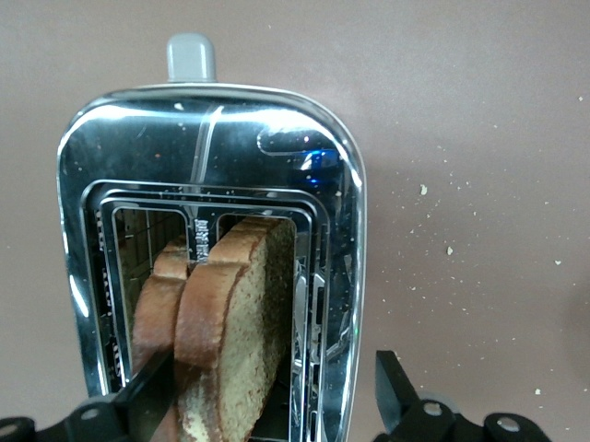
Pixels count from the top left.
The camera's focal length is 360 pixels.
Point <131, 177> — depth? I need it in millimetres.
160
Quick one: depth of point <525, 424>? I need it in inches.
3.7
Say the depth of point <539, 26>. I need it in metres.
0.284
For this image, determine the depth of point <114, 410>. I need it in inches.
4.3
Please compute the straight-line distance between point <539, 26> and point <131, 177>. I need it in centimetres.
32.7
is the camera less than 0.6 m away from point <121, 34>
Yes.
